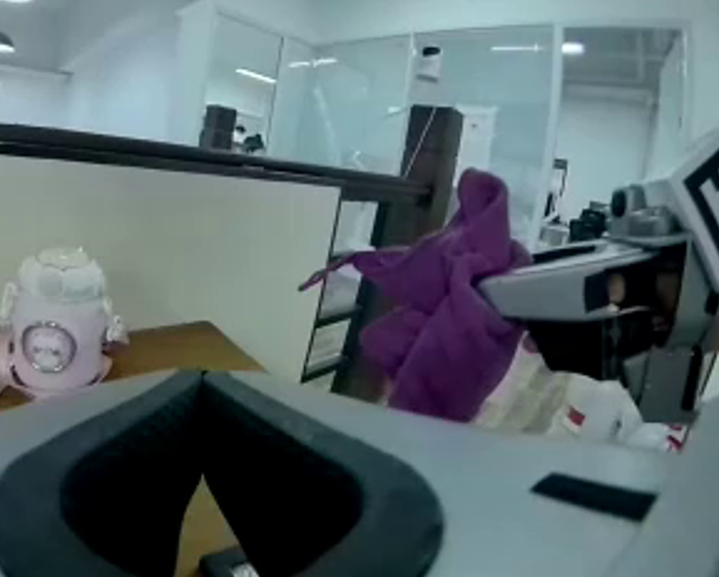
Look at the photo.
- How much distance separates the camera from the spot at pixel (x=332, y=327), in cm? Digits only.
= 120.1
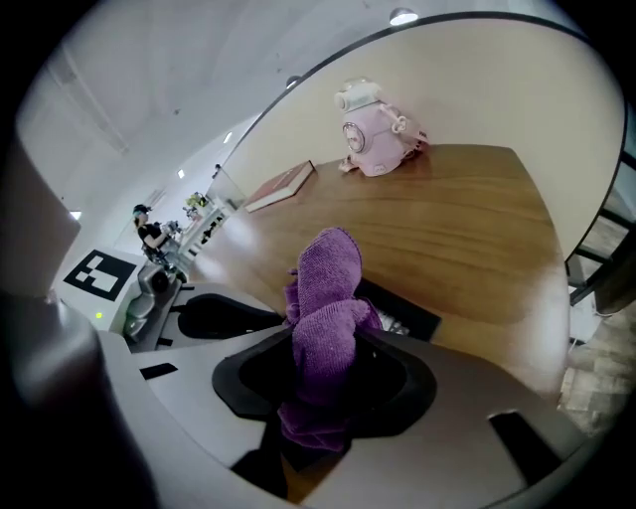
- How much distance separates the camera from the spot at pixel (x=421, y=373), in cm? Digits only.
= 4.4
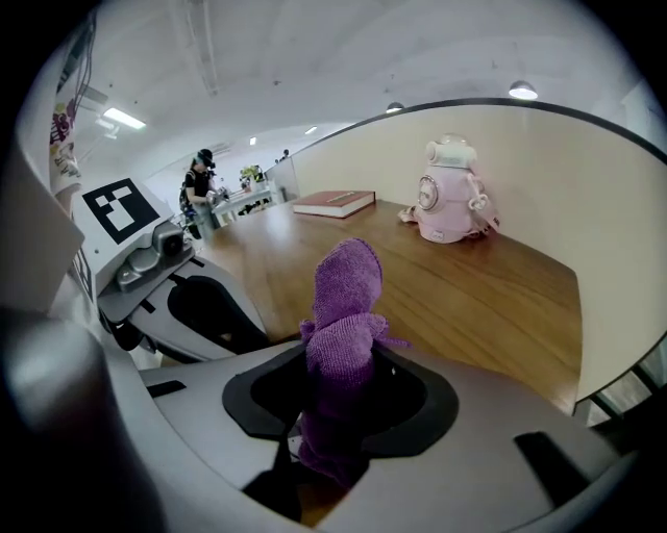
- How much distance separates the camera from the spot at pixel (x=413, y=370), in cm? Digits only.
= 6.3
